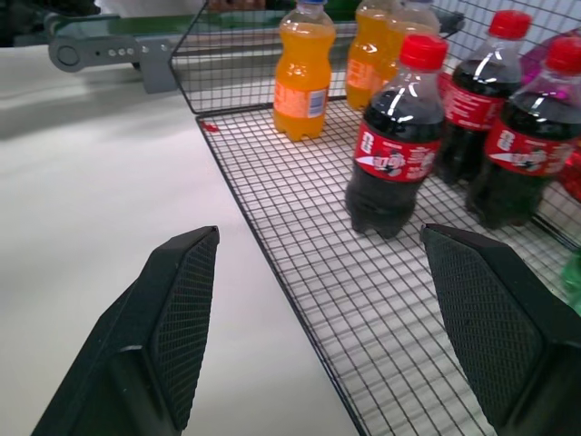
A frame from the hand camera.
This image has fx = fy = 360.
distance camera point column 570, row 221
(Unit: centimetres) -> 34.6
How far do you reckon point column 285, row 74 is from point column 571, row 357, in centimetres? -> 37.4
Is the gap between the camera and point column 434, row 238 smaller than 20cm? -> yes
